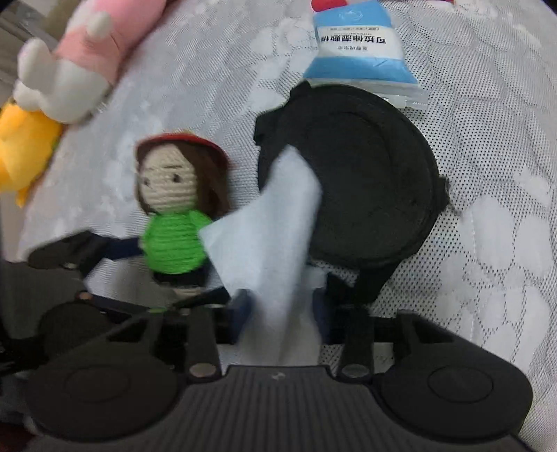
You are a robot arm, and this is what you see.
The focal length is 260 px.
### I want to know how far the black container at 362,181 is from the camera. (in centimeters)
That's 13.8 centimeters.

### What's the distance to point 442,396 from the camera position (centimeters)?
That's 4.1 centimeters.

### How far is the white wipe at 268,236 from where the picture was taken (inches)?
The white wipe at 268,236 sits about 5.6 inches away.

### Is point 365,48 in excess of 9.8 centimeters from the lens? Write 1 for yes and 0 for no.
1

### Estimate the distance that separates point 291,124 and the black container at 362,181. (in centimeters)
The distance is about 5.9 centimeters.

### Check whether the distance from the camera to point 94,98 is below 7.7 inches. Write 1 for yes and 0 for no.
0

